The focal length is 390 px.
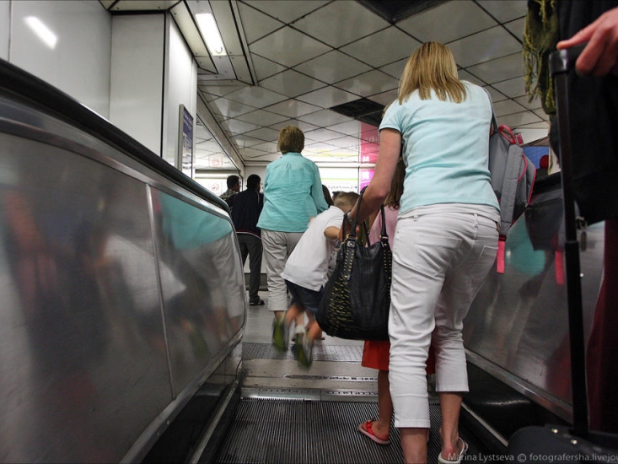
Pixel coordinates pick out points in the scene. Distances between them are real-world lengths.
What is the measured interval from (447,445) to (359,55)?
14.0 ft

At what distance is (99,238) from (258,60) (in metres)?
4.52

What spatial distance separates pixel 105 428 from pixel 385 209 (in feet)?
4.87

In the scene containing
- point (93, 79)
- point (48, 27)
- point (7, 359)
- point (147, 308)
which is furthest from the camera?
point (93, 79)

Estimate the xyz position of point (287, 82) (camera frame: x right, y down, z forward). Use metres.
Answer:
(-0.29, -2.07, 5.35)

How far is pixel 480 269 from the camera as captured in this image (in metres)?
1.17

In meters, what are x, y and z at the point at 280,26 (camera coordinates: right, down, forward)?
(-0.29, -2.10, 3.95)

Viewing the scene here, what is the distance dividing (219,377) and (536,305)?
1220mm

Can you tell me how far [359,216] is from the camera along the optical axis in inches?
50.0

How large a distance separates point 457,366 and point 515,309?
47 centimetres

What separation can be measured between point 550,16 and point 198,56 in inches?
188

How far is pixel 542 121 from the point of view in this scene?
663 cm

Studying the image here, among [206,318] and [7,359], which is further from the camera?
[206,318]

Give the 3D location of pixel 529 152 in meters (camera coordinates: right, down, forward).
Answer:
(1.35, -0.49, 2.34)

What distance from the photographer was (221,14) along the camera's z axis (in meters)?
3.79

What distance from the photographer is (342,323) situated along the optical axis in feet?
3.99

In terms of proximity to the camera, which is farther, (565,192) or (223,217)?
(223,217)

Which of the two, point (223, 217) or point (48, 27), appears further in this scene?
point (48, 27)

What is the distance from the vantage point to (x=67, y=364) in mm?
601

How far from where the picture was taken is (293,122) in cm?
707

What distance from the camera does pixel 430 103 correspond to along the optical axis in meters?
1.16

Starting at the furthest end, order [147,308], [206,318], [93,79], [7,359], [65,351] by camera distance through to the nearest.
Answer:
1. [93,79]
2. [206,318]
3. [147,308]
4. [65,351]
5. [7,359]

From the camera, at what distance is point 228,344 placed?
1.67m
